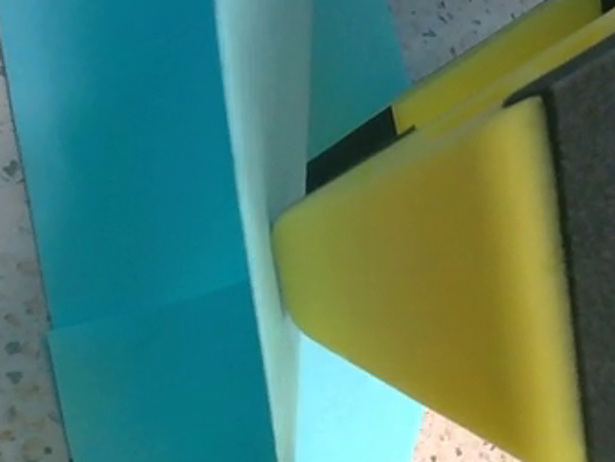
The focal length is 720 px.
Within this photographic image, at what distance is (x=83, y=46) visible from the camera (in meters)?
0.12

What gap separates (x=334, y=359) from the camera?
138mm

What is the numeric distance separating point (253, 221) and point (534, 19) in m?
0.07

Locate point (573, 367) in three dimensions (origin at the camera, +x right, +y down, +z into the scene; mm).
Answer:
(24, 12, 64)

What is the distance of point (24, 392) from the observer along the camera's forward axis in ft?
0.33

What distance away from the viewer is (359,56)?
16.0cm

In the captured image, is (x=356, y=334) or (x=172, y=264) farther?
(x=172, y=264)

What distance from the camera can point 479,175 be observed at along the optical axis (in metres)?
0.06

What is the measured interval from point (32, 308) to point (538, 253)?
73 mm

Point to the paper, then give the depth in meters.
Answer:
(266, 124), 0.092 meters

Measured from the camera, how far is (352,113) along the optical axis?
0.510ft

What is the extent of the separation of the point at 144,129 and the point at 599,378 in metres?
0.08

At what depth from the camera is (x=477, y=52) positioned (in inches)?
4.97

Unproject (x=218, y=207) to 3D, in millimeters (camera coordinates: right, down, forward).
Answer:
(-16, -4, 127)

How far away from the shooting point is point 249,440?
12.1 cm

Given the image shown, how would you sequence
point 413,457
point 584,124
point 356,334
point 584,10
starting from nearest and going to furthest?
point 584,124
point 356,334
point 584,10
point 413,457

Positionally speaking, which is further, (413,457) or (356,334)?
(413,457)
